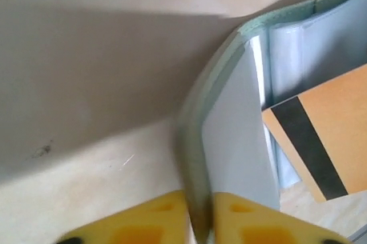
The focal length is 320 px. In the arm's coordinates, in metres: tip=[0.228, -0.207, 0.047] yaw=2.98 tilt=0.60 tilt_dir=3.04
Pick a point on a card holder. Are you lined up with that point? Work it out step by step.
Card holder: pixel (229, 122)
Spot straight below the gripper: (149, 149)
Error right in the picture ~ 0.027 m
Error up in the picture ~ 0.009 m
Picture right, in the arm's axes = (cos(yaw), sin(yaw)) = (cos(2.98), sin(2.98)) = (-0.987, 0.161)
Picture up, in the arm's axes = (-sin(yaw), cos(yaw)) = (-0.161, -0.987)
Move = error right * picture right + error up * picture up = 0.027 * (-0.987, 0.161) + 0.009 * (-0.161, -0.987) = (-0.028, -0.005) m
Goal = tip + move = (0.228, -0.207) + (-0.028, -0.005) = (0.200, -0.212) m
Distance to move = sqrt((-0.028)**2 + (-0.005)**2) = 0.028 m
Lined up (within 0.02 m)? 0.028 >= 0.02, so no
